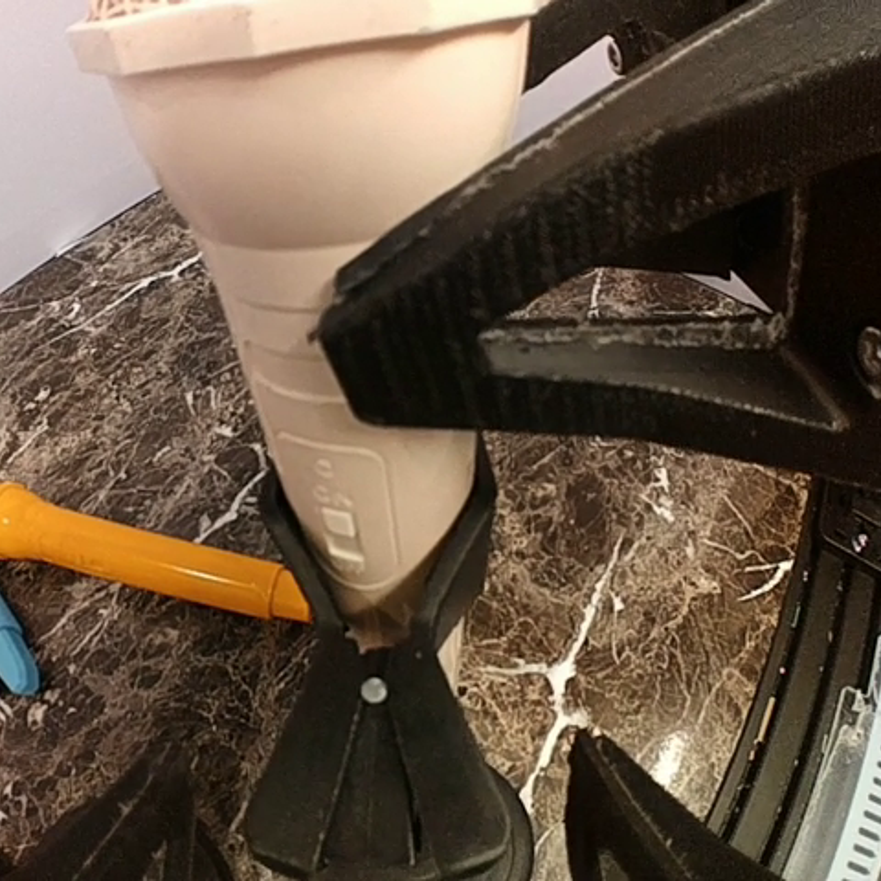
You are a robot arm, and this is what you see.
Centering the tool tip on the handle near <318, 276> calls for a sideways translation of 0.7 cm to the left.
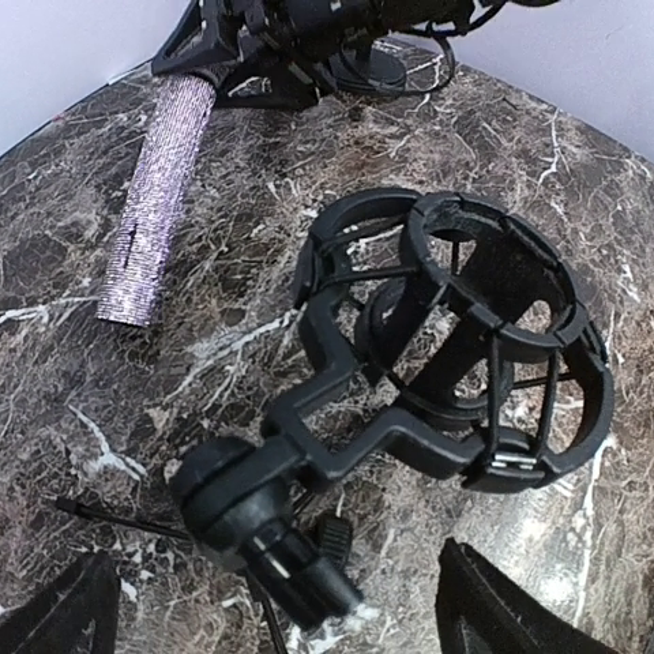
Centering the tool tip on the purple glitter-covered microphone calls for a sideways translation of 7.7 cm to the left.
